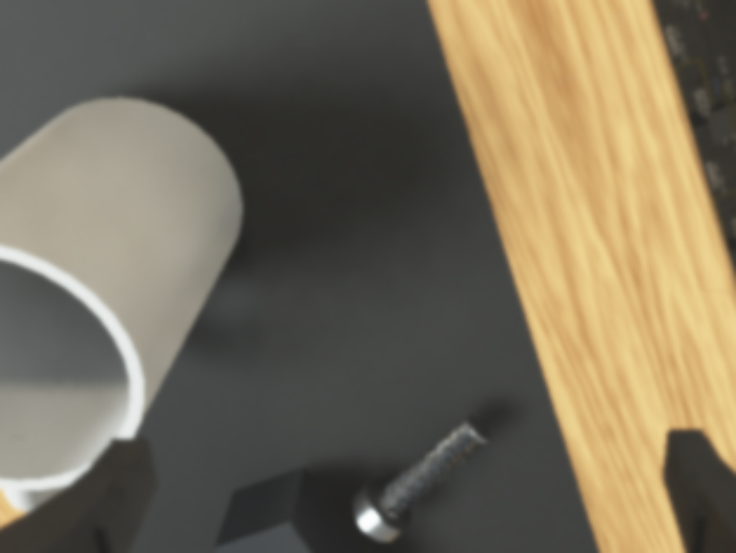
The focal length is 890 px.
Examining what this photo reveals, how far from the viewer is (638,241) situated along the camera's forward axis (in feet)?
0.985

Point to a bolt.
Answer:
[419, 476]

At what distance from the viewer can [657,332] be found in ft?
1.042

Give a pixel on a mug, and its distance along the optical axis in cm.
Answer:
(17, 337), 28.6 cm

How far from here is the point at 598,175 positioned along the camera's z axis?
0.951 ft

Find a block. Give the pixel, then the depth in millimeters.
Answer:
(290,535), 340 millimeters

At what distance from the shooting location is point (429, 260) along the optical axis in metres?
0.312

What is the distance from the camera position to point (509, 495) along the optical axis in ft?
1.184
